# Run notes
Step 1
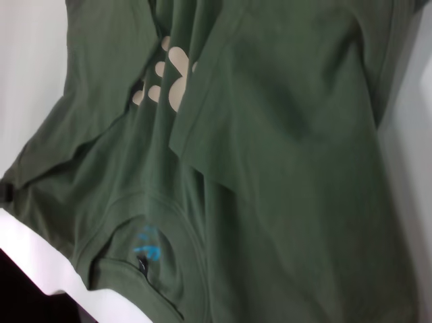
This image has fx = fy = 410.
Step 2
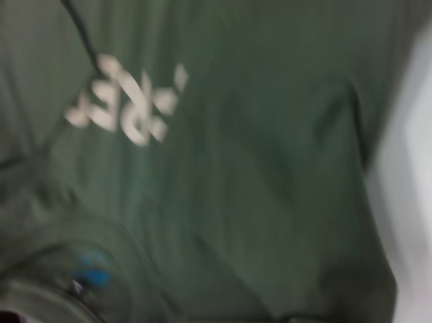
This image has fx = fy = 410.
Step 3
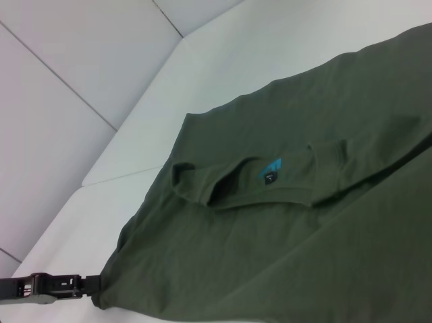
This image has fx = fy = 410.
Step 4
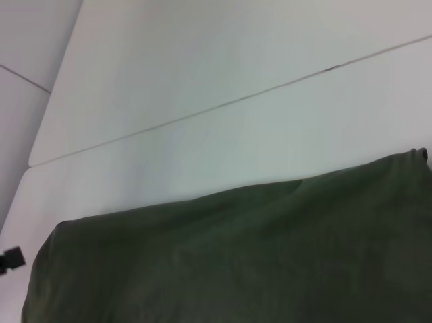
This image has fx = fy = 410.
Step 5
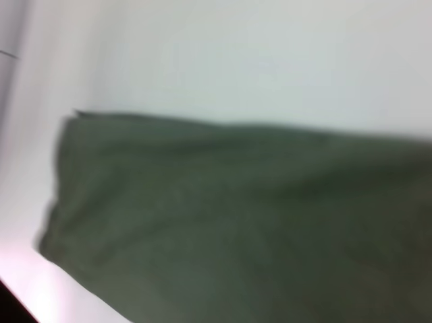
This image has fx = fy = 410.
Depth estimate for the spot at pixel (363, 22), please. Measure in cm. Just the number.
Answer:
31.9
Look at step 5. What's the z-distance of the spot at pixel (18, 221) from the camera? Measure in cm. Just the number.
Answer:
74.2
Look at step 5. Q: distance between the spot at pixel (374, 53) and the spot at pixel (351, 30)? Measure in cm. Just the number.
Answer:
3.1
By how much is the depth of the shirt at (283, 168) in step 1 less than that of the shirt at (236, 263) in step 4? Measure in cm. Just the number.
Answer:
15.9
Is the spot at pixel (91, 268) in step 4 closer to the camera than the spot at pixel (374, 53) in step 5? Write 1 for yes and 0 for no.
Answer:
0
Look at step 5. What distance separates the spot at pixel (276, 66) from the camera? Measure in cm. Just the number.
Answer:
37.5
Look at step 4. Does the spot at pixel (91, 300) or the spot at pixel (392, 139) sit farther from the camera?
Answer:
spot at pixel (91, 300)
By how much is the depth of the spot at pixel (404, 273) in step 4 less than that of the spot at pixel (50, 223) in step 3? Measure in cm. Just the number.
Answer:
75.1
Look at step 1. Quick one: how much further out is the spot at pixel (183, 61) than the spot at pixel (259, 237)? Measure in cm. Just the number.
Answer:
5.9
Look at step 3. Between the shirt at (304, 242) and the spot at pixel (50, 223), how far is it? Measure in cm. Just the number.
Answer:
83.4
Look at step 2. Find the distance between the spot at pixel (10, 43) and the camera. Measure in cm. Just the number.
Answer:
39.3
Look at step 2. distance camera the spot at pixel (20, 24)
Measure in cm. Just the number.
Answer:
38.6
